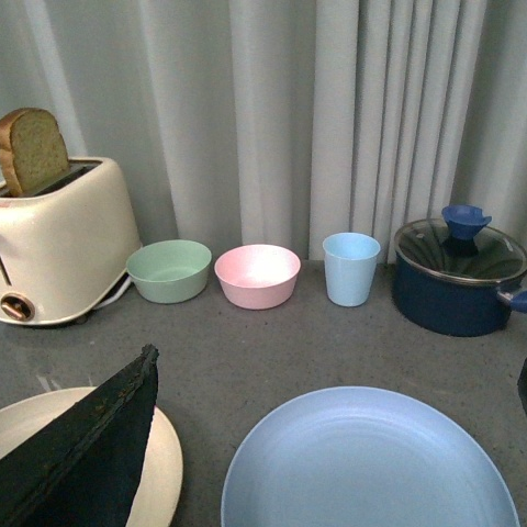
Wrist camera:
Looking through the wrist camera, the vertical separation between the gripper's forward line and the light blue plate at pixel (348, 456) is 0.270 m down.
For alignment with the light blue plate at pixel (348, 456), the direction of travel is right.
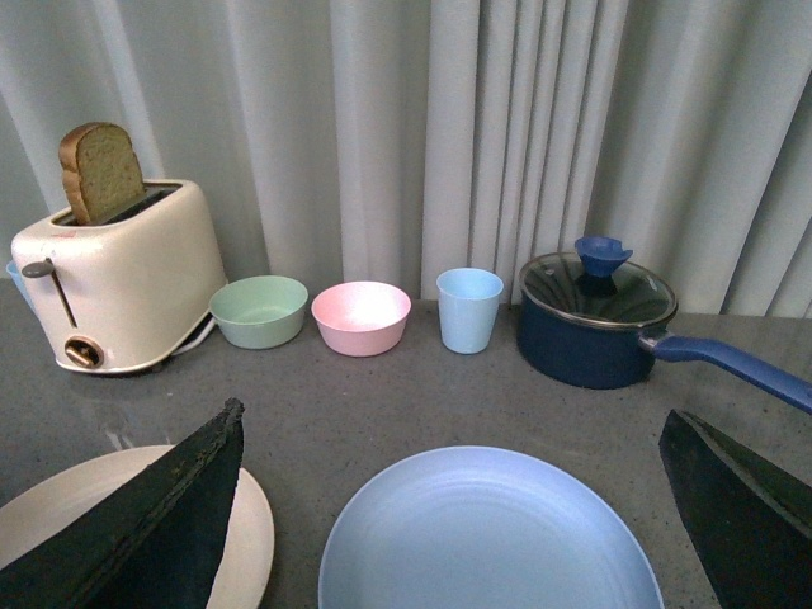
Looking through the wrist camera, the vertical separation between the gripper's forward line and the cream plate at pixel (46, 508) is 0.251 m down.
For alignment with the light blue plate at pixel (472, 527), the direction of travel is right.
